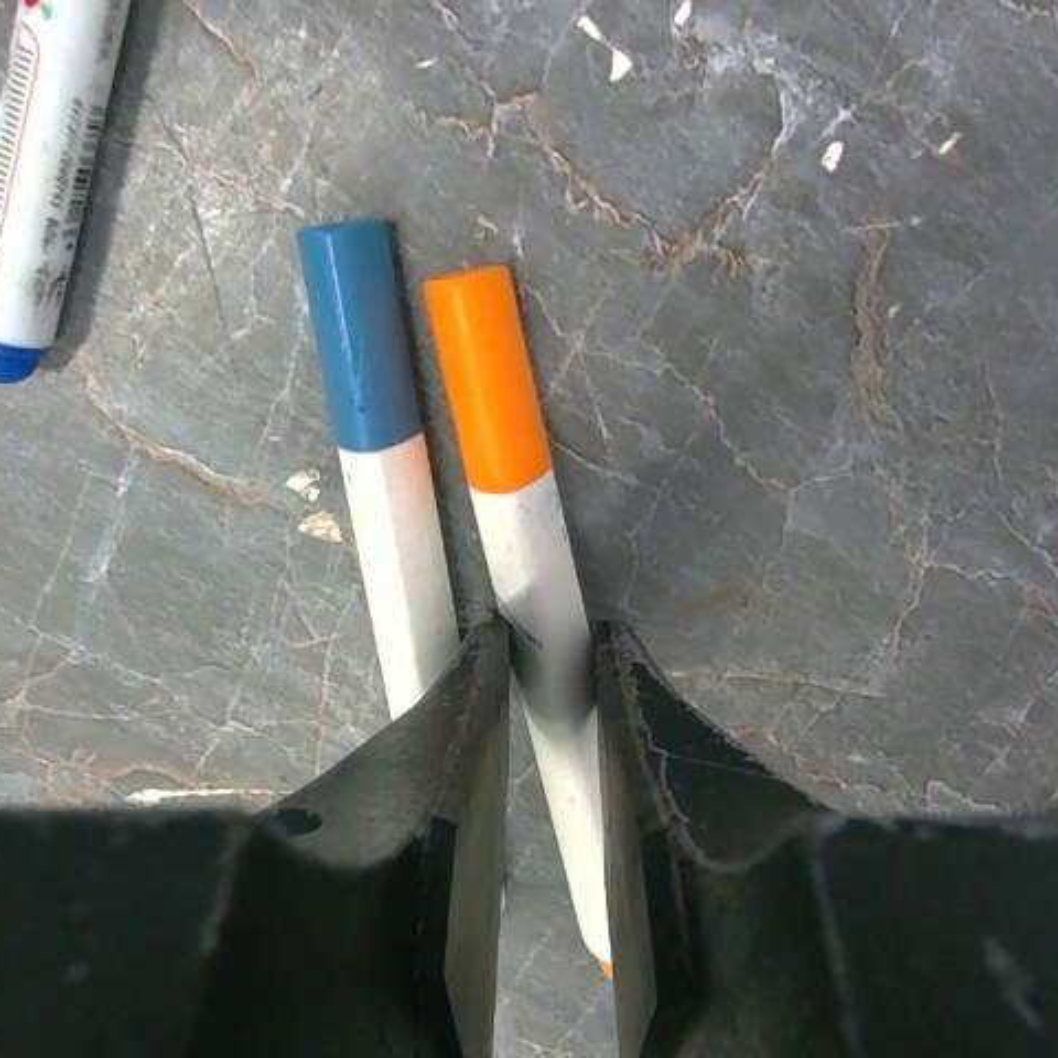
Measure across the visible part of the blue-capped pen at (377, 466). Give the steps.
Physical span ≈ 1.2 cm
Opposite edges: (342, 473), (426, 457)
Span in pixels = √((426 - 342)² + (473 - 457)²) = 86 px
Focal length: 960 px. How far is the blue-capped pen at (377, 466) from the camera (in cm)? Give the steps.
Distance = focal length · physical span / span in pixels = 960 · 1.2 / 86 = 13.4 cm
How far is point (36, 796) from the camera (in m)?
0.163
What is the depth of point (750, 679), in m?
0.157
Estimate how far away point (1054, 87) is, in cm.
12.7
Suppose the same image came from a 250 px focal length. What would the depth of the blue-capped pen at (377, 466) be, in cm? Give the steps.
Distance = focal length · physical span / span in pixels = 250 · 1.2 / 86 = 3.5 cm
